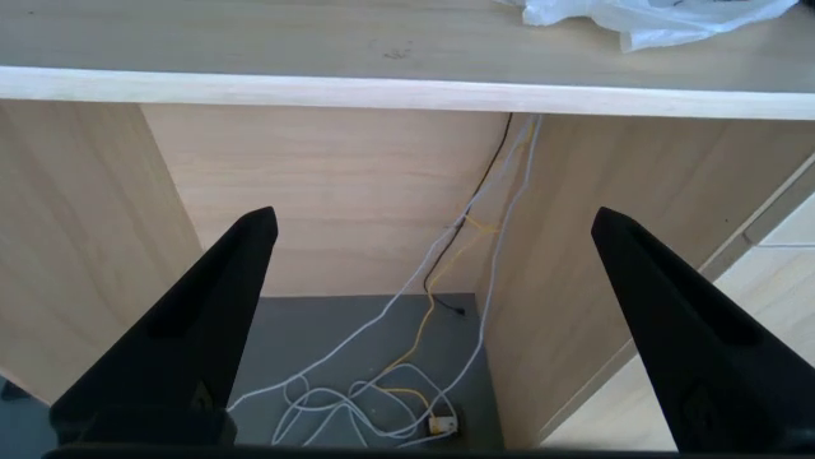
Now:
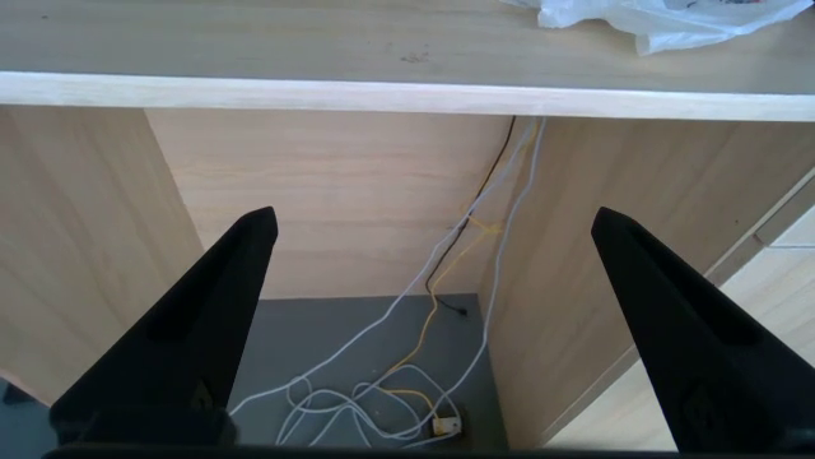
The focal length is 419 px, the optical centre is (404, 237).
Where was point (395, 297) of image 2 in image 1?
[391, 296]
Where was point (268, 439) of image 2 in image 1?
[264, 438]
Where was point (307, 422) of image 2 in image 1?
[303, 420]
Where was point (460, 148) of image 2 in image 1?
[456, 147]
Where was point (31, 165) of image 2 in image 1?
[26, 161]
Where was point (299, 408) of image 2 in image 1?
[296, 406]
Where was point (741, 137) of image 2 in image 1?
[731, 136]
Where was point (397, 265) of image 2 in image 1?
[395, 264]
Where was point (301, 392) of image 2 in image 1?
[297, 389]
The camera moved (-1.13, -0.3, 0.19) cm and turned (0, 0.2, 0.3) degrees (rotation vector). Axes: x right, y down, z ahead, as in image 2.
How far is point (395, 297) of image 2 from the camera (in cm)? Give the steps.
Match in image 1: (391, 296)
Lens distortion: small
With the camera's turn undone = (391, 296) rotated by (0, -0.2, -0.3) degrees = (390, 296)
Shift in x = 390 - 395 = -5 px, too small to triangulate
Depth: about 122.7 cm
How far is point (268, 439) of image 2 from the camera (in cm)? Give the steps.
Match in image 1: (264, 438)
Lens distortion: small
With the camera's turn undone = (264, 438) rotated by (0, -0.2, -0.3) degrees = (263, 439)
Shift in x = 263 - 268 = -5 px, too small to triangulate
Depth: about 100.5 cm
